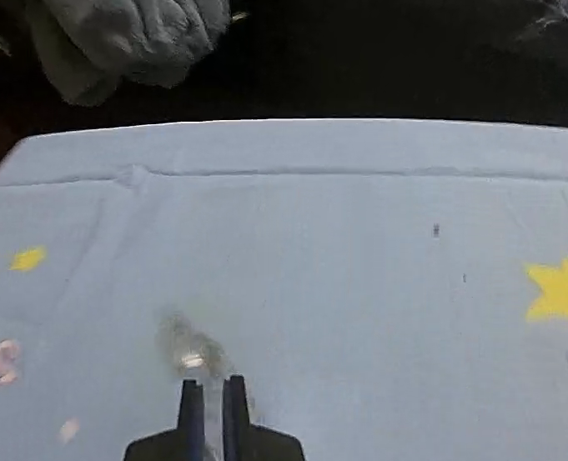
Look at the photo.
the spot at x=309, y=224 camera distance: 292 millimetres
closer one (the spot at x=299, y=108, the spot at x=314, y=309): the spot at x=314, y=309
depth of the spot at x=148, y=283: 281 millimetres
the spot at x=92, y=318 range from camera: 267 millimetres
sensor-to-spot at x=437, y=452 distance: 186 millimetres
